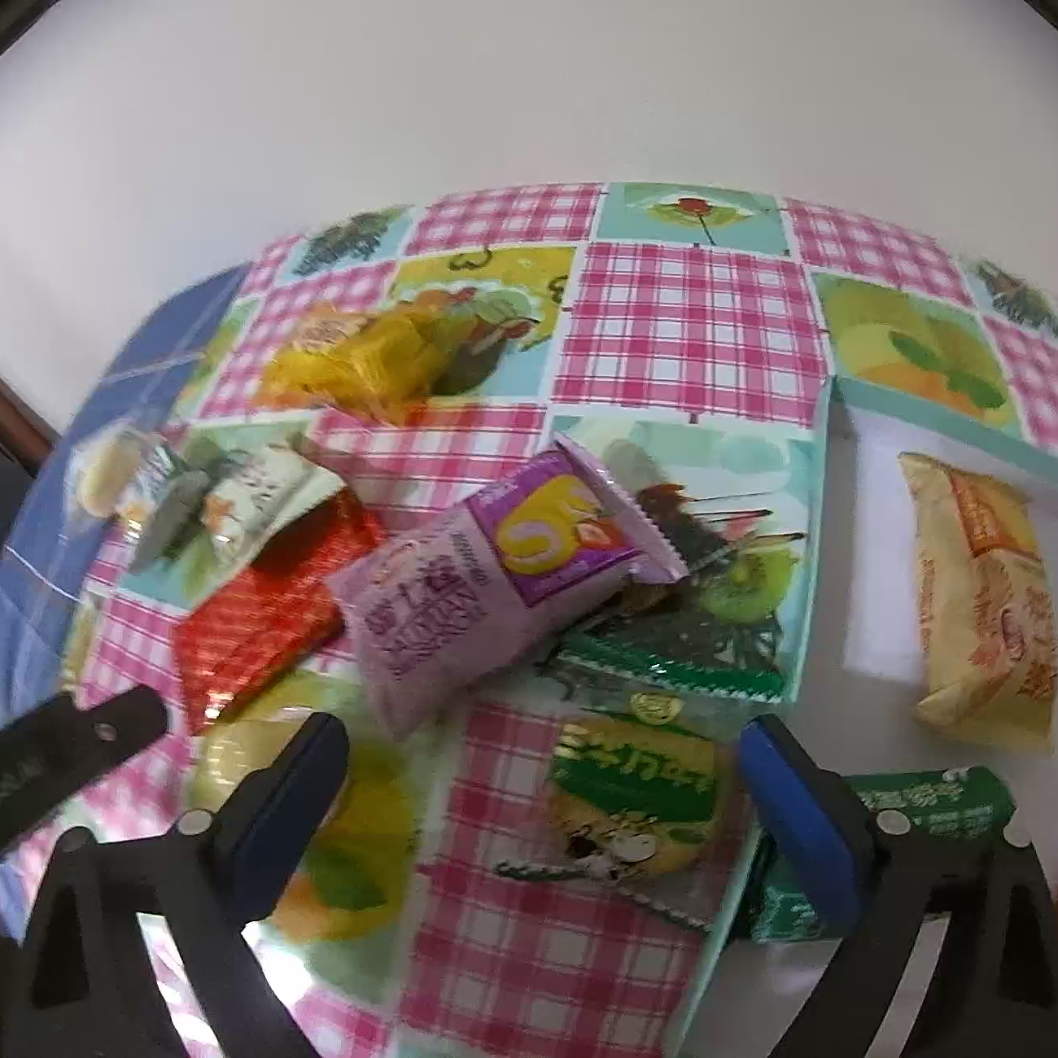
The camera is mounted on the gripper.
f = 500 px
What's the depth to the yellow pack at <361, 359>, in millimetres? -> Roughly 187 mm from the viewpoint.
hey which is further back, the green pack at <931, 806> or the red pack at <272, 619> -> The red pack is further.
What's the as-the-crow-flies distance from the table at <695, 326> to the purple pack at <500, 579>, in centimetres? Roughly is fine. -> I get 16 cm.
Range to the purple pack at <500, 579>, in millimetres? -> 143 mm, roughly.
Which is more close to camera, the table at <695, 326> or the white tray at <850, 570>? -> That's the white tray.
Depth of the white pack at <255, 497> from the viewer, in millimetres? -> Roughly 188 mm.
